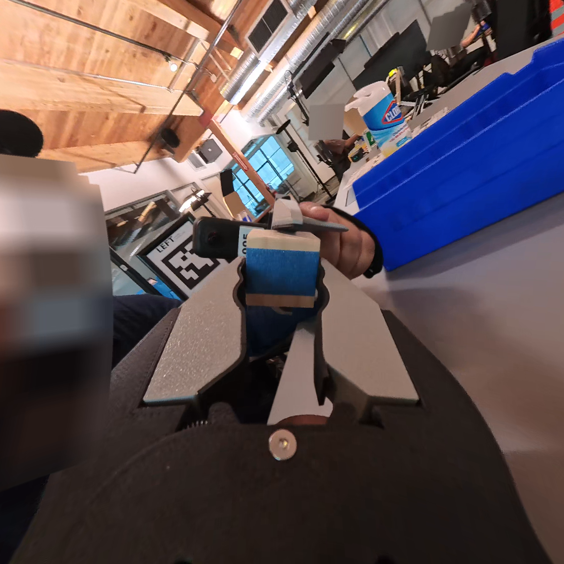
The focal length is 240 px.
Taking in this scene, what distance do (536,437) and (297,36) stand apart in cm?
664.9

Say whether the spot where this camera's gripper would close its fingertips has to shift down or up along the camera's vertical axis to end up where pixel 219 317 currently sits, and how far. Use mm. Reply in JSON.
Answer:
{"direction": "down", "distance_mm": 28}

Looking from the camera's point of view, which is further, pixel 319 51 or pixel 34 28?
pixel 34 28

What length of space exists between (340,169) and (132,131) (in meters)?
3.826

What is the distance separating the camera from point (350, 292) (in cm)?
10.3

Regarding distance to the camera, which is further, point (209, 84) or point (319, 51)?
point (209, 84)

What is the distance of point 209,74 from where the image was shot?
4267mm

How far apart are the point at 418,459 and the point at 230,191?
2703 millimetres

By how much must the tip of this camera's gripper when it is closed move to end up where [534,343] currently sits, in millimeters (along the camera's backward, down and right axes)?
(-5, 56, 169)

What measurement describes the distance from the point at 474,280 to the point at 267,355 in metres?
0.397

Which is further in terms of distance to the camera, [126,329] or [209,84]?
[209,84]

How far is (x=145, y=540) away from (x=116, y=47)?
177.64 inches

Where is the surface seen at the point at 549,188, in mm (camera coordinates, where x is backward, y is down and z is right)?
(-237, -94, 268)

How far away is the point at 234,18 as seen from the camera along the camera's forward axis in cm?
379.9

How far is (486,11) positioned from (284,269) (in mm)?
4280

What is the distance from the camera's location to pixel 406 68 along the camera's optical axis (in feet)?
15.404

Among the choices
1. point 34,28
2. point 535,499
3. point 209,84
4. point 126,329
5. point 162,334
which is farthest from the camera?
point 209,84

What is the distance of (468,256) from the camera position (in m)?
0.257

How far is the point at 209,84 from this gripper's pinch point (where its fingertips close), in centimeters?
587.6

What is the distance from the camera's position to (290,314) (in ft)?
1.319

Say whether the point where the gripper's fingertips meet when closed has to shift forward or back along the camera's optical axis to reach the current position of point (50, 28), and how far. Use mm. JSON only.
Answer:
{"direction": "forward", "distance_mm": 2120}

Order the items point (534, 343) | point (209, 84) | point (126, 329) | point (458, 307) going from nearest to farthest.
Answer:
point (534, 343), point (458, 307), point (126, 329), point (209, 84)

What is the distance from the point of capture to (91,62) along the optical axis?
2814 millimetres

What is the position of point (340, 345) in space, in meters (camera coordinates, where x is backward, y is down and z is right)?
(-0.077, 0.021, 0.019)

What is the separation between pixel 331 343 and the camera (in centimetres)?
7.8

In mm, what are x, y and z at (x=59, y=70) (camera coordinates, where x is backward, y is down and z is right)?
(-2641, -2356, -2481)

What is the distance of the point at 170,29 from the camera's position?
3194 millimetres
